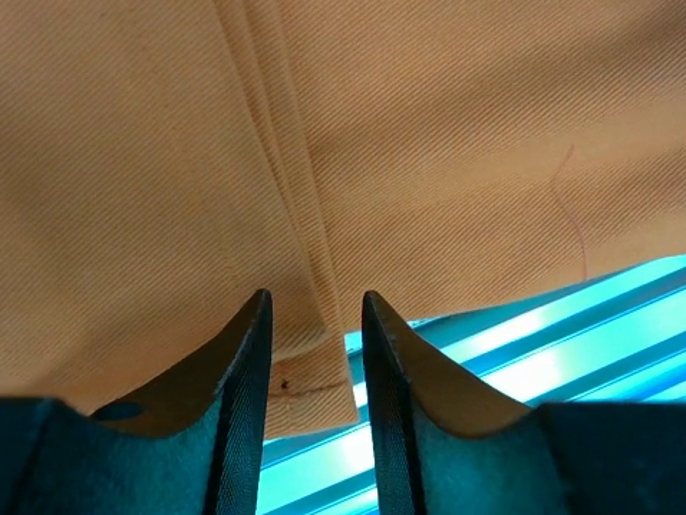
**How far does the camera sit from the trousers at <484, 95>, in mm? Spell it out.**
One hundred sixty-five millimetres.

**In this picture, how far from the camera is the point at <302, 30>, in mm? Spell it out.**
One hundred fifty millimetres.

**Tell me how far into the scene the point at <370, 334> sits, measured from the camera. (Unit: mm) Spell it out.**
One hundred twenty-eight millimetres.

**Using depth, how far is the point at <302, 30> from the trousers at <484, 95>, in mm? Spell it out.**
Fifty-six millimetres.

